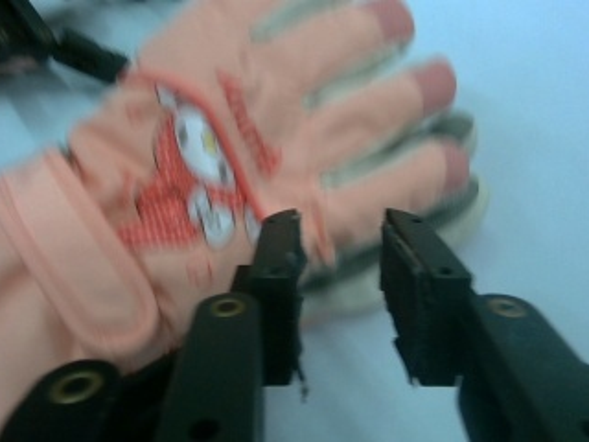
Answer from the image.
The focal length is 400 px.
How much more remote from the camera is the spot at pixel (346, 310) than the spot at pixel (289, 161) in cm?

Roughly 3.1 centimetres

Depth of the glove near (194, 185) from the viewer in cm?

Roughly 14.3 centimetres

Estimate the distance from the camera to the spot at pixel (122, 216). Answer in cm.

Roughly 13.6 centimetres

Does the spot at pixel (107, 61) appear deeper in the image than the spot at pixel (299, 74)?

Yes

